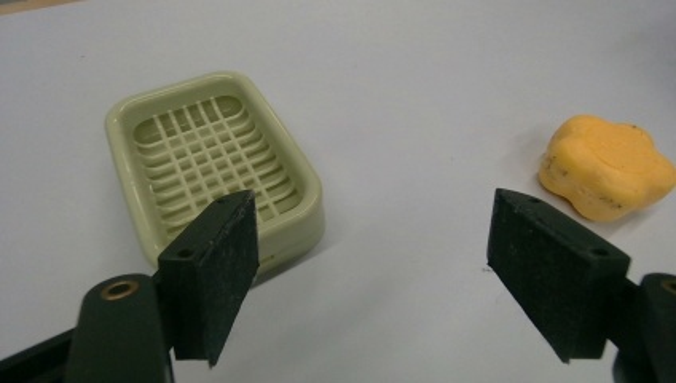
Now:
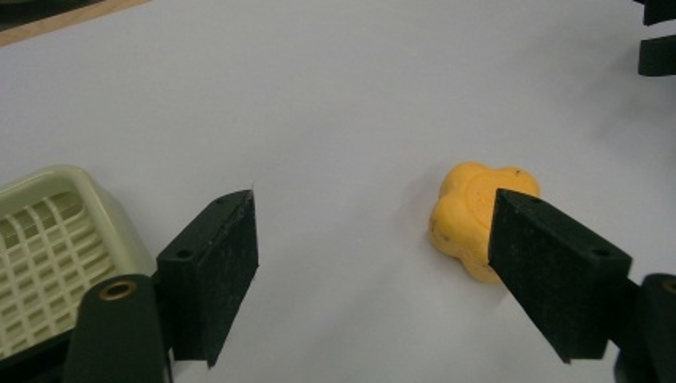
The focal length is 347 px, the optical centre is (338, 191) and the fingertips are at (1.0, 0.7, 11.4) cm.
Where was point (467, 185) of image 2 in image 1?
[587, 131]
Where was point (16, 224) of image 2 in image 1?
[188, 115]
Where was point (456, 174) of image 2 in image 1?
[574, 123]
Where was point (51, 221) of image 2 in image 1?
[215, 117]
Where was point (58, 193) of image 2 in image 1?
[221, 96]
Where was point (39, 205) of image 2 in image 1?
[205, 102]
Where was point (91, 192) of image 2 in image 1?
[258, 94]
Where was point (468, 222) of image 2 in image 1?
[589, 158]
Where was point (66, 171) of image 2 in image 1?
[234, 76]
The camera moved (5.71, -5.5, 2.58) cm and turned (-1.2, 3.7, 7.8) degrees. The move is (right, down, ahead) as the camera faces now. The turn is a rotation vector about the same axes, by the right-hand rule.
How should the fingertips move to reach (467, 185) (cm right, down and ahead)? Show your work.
Same point in image 1: (587, 131)
Lens distortion: small
Corrected for the turn = (587, 131) rotated by (1.2, -3.7, -7.8) degrees = (545, 96)
Parallax in y = 96 - 185 = -89 px
Pixels from centre = 96 - 191 = -95 px
Depth = (focal length × move down - pixels from centre × move ahead) / parallax = (347 × (-5.5) - (-95) × 2.58) / (-89) = (-1908.5 - (-245.1)) / (-89) = -1663.4 / (-89) = 18.7 cm
Right of the camera = (x - centre x) × depth / focal length = (467 - 338) × 18.7 / 347 = 7.0 cm
Down from the camera = (y - centre y) × depth / focal length = (185 - 191) × 18.7 / 347 = -0.3 cm
From the fingertips = (right, down, depth) - fingertips = (7.0, -0.3, 18.7) - (1.0, 0.7, 11.4) = (6.0, -1.0, 7.3) cm
Between the fingers? no
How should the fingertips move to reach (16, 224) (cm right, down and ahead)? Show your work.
Same point in image 1: (188, 115)
Lens distortion: small
Corrected for the turn = (188, 115) rotated by (1.2, -3.7, -7.8) degrees = (150, 128)
Parallax in x = 150 - 16 = 134 px
Pixels from centre = 150 - 338 = -188 px
Depth = (focal length × move right - pixels from centre × move ahead) / parallax = (347 × 5.71 - (-188) × 2.58) / 134 = (1981.37 - (-485.04)) / 134 = 2466.41 / 134 = 18.4 cm
Right of the camera = (x - centre x) × depth / focal length = (16 - 338) × 18.4 / 347 = -17.1 cm
Down from the camera = (y - centre y) × depth / focal length = (224 - 191) × 18.4 / 347 = 1.7 cm
From the fingertips = (right, down, depth) - fingertips = (-17.1, 1.7, 18.4) - (1.0, 0.7, 11.4) = (-18.1, 1.0, 7.0) cm
Between the fingers? no
